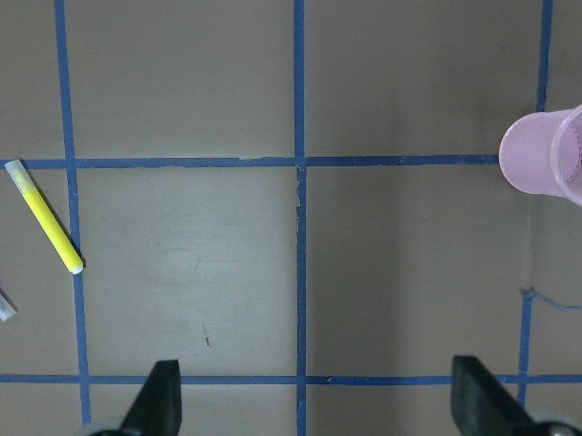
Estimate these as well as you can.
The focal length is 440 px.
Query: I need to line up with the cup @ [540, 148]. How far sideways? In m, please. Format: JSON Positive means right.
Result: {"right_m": 0.208}
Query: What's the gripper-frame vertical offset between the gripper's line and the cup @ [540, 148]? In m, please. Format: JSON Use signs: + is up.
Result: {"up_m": 0.083}
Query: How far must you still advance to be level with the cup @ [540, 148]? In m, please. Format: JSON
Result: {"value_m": 0.228}
